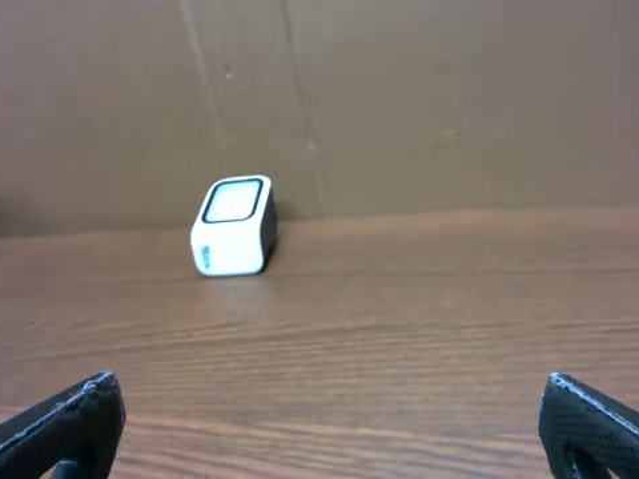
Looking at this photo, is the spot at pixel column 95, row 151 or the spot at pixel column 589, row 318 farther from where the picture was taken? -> The spot at pixel column 95, row 151
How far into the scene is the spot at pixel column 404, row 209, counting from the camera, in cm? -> 62.8 cm
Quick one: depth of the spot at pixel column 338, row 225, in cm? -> 62.6 cm
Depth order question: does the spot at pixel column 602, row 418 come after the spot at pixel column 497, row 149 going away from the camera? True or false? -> False
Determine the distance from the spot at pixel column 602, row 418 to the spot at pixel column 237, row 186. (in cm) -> 54.1 cm
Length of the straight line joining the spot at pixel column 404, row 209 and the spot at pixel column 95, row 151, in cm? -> 51.2 cm
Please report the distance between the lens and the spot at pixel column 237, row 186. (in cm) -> 58.0 cm
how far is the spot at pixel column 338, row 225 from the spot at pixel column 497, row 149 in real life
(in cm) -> 23.7 cm
